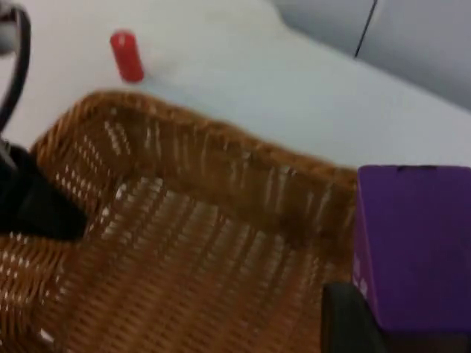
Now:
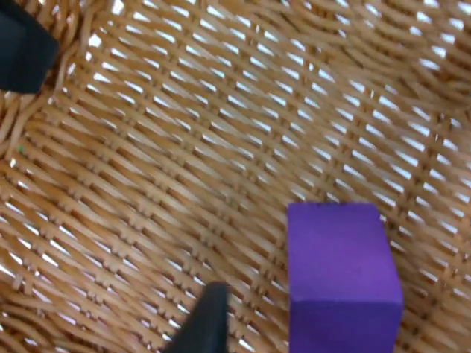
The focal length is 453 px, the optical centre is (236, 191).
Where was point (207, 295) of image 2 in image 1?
on the gripper
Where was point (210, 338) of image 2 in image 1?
on the gripper
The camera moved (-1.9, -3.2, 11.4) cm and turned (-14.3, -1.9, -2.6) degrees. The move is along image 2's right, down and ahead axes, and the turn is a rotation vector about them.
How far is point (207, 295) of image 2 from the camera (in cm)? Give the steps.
Match in image 1: it moves with the camera, so can't triangulate
Depth ≈ 10.6 cm
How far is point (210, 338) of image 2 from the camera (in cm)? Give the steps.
Match in image 1: it moves with the camera, so can't triangulate
Depth ≈ 8.5 cm
